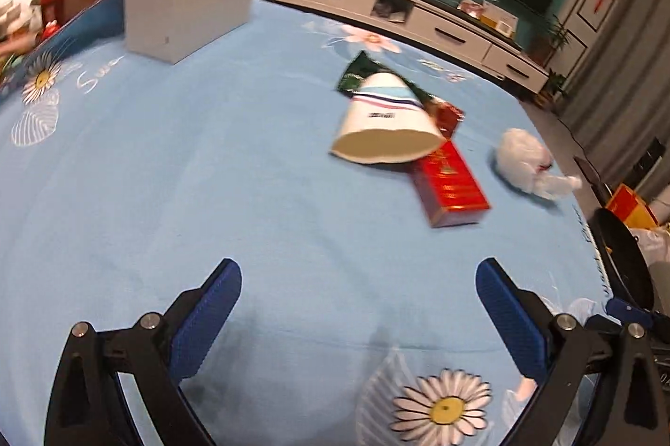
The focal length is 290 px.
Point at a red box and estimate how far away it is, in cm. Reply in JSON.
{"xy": [453, 199], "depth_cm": 22.5}
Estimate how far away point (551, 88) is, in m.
2.075
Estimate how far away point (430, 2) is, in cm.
154.9
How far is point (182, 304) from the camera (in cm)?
7.2
